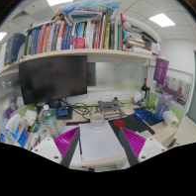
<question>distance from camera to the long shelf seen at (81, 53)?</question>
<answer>47.2 cm.</answer>
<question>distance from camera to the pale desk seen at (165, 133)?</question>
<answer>42.1 cm.</answer>
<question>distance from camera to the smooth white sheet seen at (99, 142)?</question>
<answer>43.9 cm.</answer>
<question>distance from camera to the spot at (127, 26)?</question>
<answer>44.9 cm.</answer>
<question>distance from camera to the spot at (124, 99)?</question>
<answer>87.7 cm.</answer>
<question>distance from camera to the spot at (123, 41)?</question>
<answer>45.6 cm.</answer>
